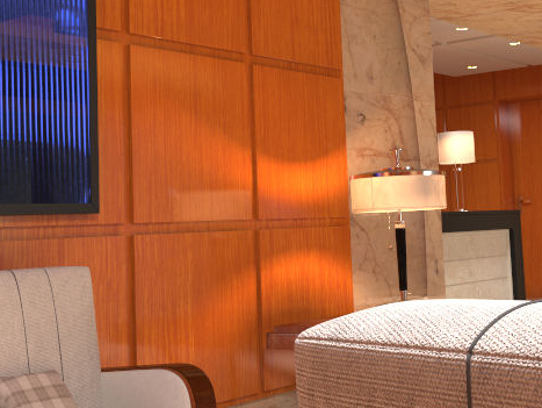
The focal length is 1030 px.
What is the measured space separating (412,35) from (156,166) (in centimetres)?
242

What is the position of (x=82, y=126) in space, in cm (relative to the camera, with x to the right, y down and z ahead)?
(-73, -31, 410)

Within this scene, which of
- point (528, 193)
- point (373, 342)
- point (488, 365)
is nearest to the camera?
point (488, 365)

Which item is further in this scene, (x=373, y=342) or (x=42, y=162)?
(x=42, y=162)

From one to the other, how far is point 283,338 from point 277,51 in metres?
1.44

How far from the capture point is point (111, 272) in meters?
4.25

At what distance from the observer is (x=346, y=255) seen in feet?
18.1

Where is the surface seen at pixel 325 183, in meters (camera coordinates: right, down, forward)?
(0.29, -0.11, 5.40)

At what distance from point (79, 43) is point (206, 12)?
2.73ft

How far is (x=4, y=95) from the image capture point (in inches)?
150

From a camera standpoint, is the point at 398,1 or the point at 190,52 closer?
the point at 190,52

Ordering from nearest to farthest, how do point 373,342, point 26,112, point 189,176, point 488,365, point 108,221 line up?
point 488,365, point 373,342, point 26,112, point 108,221, point 189,176

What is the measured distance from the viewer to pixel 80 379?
12.1 ft

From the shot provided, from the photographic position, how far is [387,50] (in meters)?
6.03

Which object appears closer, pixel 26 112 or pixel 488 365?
pixel 488 365

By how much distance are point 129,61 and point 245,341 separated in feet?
4.61

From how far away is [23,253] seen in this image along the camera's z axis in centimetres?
393

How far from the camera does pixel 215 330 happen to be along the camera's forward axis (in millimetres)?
4703

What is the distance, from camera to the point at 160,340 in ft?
14.6

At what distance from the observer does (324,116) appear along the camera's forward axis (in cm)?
543

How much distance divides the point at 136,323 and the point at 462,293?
5.95 meters

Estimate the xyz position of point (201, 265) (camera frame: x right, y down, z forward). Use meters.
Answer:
(-0.30, 0.27, 4.65)

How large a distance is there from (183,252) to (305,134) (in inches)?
42.2
